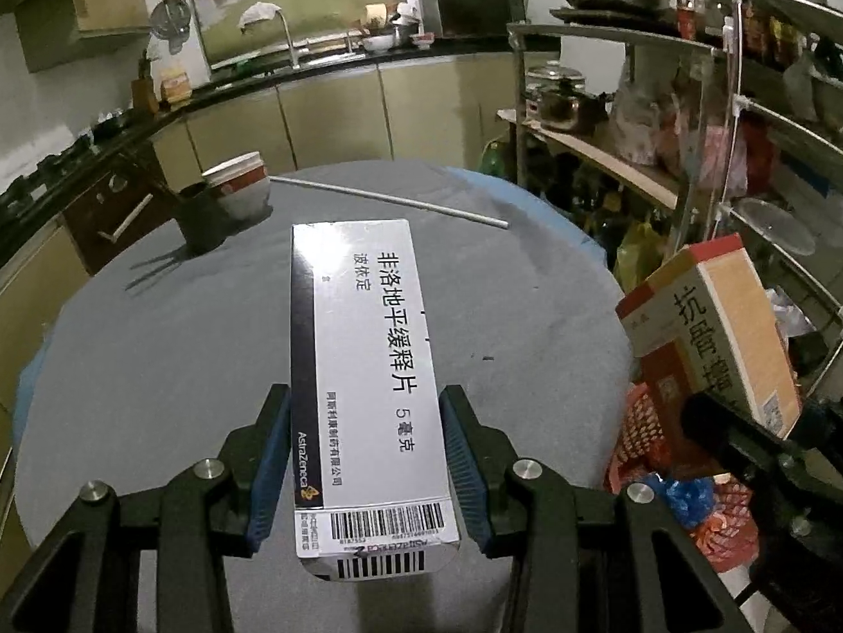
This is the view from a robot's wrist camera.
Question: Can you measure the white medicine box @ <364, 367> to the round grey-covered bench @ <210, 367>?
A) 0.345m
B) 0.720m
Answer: A)

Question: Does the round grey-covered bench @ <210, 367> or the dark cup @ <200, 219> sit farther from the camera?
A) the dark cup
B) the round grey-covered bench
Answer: A)

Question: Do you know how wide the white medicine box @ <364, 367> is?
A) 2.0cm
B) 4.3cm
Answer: B)

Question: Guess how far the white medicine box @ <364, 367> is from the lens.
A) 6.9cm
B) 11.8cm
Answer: B)

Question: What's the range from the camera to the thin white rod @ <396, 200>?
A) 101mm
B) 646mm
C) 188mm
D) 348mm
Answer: B)

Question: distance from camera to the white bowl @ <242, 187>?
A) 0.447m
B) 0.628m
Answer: B)

